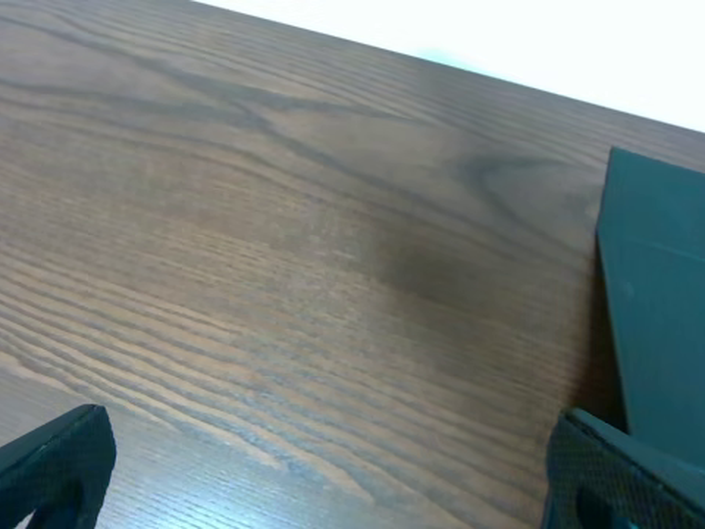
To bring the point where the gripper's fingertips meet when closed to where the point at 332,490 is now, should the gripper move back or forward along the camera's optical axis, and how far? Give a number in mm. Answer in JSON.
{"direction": "forward", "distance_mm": 212}

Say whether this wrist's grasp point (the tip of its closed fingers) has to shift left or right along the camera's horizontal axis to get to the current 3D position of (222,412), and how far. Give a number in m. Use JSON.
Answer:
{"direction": "left", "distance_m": 0.082}

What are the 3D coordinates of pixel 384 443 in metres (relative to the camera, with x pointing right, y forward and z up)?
(0.020, 0.318, -0.118)

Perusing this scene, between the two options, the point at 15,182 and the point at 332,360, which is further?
the point at 15,182

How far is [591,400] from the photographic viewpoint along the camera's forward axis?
33.4cm

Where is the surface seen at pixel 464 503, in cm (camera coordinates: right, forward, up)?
(7.2, 30.9, -15.3)

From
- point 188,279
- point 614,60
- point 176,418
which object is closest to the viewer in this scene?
point 176,418

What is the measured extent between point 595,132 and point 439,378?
24.7cm

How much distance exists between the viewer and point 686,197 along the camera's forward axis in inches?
15.33

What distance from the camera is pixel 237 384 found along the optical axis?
32.4cm

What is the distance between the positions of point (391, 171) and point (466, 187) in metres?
0.061

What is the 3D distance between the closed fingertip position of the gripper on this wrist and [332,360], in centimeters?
24.1

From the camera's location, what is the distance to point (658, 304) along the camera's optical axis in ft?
1.074

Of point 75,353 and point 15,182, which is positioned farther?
point 15,182

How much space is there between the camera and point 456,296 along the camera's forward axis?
1.160ft

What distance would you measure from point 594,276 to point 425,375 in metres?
0.149

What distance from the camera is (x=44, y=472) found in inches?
2.84

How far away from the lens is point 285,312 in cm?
34.3

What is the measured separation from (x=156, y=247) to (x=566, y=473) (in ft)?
1.076

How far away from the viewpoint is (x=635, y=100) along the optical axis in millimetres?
412

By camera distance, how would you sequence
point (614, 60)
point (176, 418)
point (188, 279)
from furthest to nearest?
point (614, 60) → point (188, 279) → point (176, 418)

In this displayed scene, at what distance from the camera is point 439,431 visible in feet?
1.057

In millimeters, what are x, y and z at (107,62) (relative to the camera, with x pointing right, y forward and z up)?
(-217, 408, 179)

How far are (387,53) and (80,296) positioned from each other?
0.324m

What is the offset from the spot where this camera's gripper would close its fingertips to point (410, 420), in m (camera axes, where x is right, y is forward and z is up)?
(0.045, 0.228, -0.072)

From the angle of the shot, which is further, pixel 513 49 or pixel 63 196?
pixel 513 49

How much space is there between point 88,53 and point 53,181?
5.07 inches
